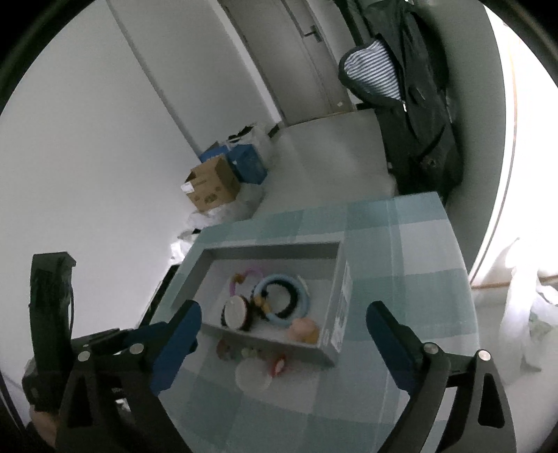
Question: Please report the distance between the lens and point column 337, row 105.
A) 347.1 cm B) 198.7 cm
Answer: B)

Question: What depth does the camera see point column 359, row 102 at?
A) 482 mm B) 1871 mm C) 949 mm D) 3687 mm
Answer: B)

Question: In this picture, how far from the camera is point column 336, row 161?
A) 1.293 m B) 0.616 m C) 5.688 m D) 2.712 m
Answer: A)

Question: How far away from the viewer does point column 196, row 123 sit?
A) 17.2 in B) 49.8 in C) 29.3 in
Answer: B)

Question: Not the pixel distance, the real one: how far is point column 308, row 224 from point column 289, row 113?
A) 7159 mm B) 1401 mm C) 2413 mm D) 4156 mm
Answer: C)

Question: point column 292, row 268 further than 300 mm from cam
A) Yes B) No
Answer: B)

